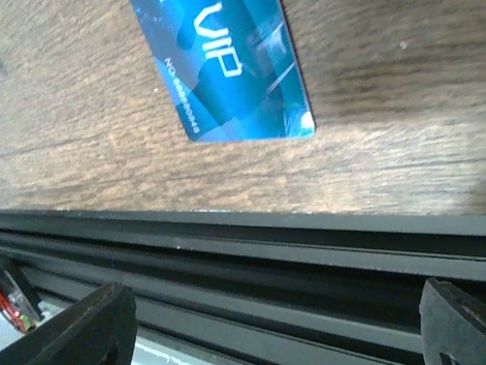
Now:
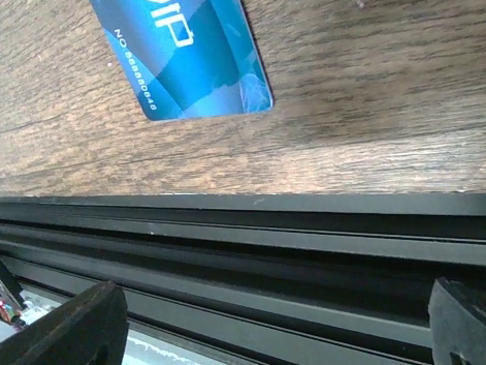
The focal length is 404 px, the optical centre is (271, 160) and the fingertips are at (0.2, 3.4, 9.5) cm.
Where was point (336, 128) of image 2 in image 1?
[374, 154]
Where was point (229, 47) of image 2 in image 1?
[276, 78]
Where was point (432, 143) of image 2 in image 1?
[465, 170]
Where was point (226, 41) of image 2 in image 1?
[273, 73]
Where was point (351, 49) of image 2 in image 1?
[392, 84]
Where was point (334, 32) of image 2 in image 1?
[378, 69]
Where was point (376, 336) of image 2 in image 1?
[383, 346]
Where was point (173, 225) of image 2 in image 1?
[200, 241]
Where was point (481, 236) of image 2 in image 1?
out of view
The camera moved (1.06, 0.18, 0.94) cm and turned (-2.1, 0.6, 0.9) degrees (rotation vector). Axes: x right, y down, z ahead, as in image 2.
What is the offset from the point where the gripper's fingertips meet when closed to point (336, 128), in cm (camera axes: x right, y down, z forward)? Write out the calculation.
In image 1: (374, 154)
Lens distortion: small
With the camera's turn undone = (374, 154) rotated by (2.1, -0.6, -0.9) degrees = (369, 138)
Parallax in x = 369 - 336 = 33 px
Pixels from centre = 369 - 271 = 98 px
Depth = (focal length × move right - pixels from centre × move ahead) / parallax = (404 × 1.06 - 98 × 0.94) / 33 = (428.24 - 92.12) / 33 = 336.12 / 33 = 10.2 cm
Right of the camera = (x - centre x) × depth / focal length = (336 - 271) × 10.2 / 404 = 1.6 cm
Down from the camera = (y - centre y) × depth / focal length = (128 - 160) × 10.2 / 404 = -0.8 cm
Offset = (right, down, depth) - fingertips = (1.6, -0.8, 10.2) - (0.2, 3.4, 9.5) = (1.4, -4.2, 0.7) cm
Would the fingertips close on that exact spot? no
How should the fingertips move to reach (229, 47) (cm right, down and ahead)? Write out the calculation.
In image 1: (276, 78)
Lens distortion: small
With the camera's turn undone = (276, 78) rotated by (2.1, -0.6, -0.9) degrees = (270, 62)
Parallax in x = 270 - 229 = 41 px
Pixels from centre = 270 - 271 = -1 px
Depth = (focal length × move right - pixels from centre × move ahead) / parallax = (404 × 1.06 - (-1) × 0.94) / 41 = (428.24 - (-0.94)) / 41 = 429.18 / 41 = 10.5 cm
Right of the camera = (x - centre x) × depth / focal length = (229 - 271) × 10.5 / 404 = -1.1 cm
Down from the camera = (y - centre y) × depth / focal length = (47 - 160) × 10.5 / 404 = -2.9 cm
Offset = (right, down, depth) - fingertips = (-1.1, -2.9, 10.5) - (0.2, 3.4, 9.5) = (-1.3, -6.3, 1.0) cm
Would the fingertips close on that exact spot? no
